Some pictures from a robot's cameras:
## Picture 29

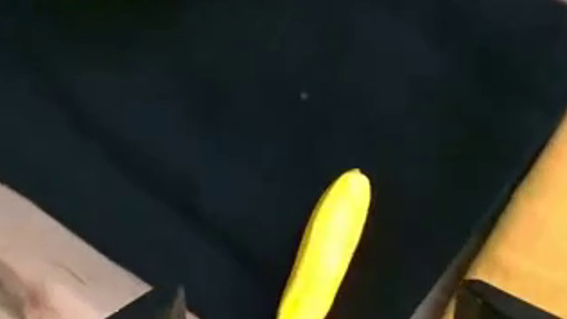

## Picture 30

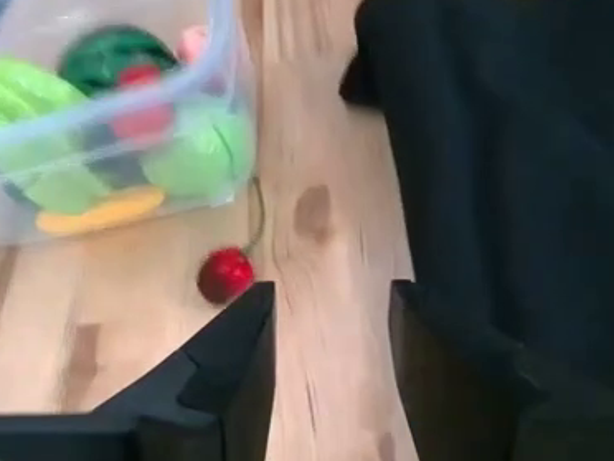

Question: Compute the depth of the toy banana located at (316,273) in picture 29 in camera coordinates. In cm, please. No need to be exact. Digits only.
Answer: 17

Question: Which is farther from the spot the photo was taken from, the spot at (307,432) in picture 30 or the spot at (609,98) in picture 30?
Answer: spot at (609,98) in picture 30

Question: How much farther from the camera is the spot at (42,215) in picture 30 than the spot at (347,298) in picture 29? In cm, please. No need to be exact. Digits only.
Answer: 6

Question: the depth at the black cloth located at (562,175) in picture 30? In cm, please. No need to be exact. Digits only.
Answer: 20

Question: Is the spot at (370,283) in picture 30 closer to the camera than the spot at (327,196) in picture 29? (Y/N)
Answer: N.

